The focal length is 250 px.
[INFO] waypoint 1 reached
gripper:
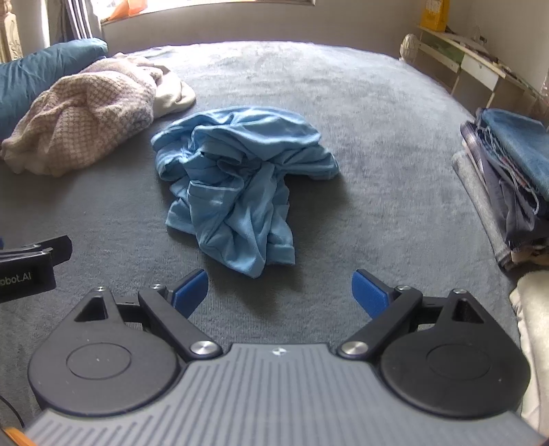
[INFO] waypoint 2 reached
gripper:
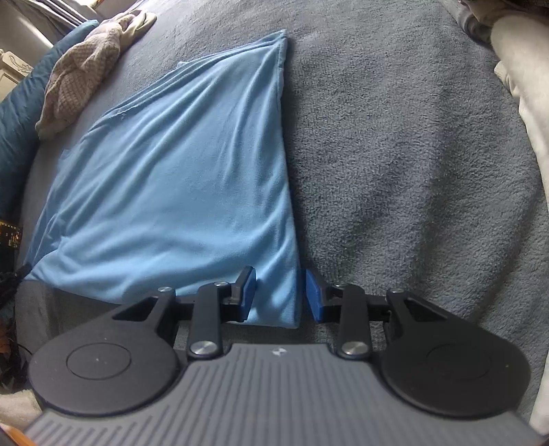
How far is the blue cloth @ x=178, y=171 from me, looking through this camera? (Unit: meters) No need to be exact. ~0.21 m
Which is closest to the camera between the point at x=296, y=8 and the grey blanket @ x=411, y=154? the grey blanket @ x=411, y=154
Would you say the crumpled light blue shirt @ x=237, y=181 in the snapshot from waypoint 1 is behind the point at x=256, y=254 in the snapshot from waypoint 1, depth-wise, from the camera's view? yes
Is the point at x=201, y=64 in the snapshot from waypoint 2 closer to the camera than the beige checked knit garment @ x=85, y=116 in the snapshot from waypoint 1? yes
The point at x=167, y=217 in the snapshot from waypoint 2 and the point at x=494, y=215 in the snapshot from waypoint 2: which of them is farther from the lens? the point at x=167, y=217 in the snapshot from waypoint 2
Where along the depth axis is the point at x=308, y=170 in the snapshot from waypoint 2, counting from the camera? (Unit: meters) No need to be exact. ~0.17 m
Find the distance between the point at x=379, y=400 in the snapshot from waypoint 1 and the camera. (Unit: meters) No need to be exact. ~0.04 m
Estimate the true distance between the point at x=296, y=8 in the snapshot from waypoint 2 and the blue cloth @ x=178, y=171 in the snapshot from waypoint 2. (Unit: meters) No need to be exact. ~0.23 m
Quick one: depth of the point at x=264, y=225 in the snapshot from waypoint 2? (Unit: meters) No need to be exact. ~0.17 m
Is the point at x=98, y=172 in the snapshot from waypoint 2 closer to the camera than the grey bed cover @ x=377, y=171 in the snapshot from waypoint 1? yes
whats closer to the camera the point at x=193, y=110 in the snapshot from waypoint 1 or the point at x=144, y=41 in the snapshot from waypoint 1 the point at x=193, y=110 in the snapshot from waypoint 1
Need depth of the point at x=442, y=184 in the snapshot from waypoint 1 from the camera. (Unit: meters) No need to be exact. ~0.35 m
